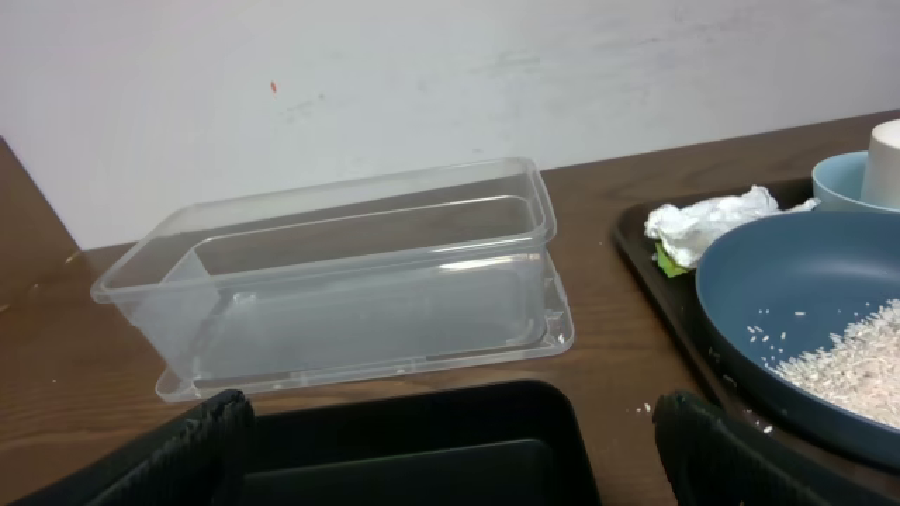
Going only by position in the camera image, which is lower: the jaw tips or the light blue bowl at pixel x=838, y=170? The jaw tips.
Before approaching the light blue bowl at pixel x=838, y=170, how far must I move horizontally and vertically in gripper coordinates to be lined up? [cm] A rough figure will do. 32 to the right, then 3 down
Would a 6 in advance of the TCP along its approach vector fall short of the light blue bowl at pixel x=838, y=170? Yes.
